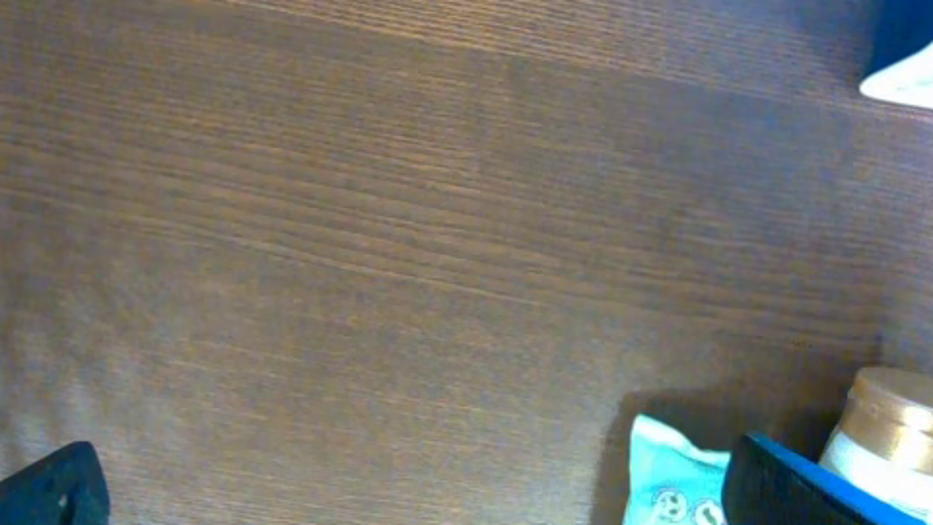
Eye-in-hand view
Question: What advance is still needed to bring the fingertips level with the bottle? Say it as you would aloud.
Answer: Four inches

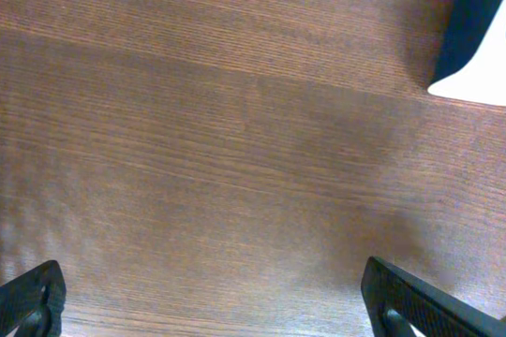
Question: What advance is still needed to bring the fingertips level with the scanner seen at <482, 80>? Say it as you would aloud.
Answer: Six inches

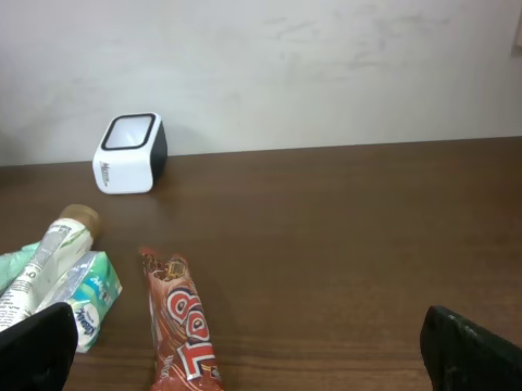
Question: What advance is still needed to bring the fingertips level with the bar? Say it as you would aloud.
Answer: Five inches

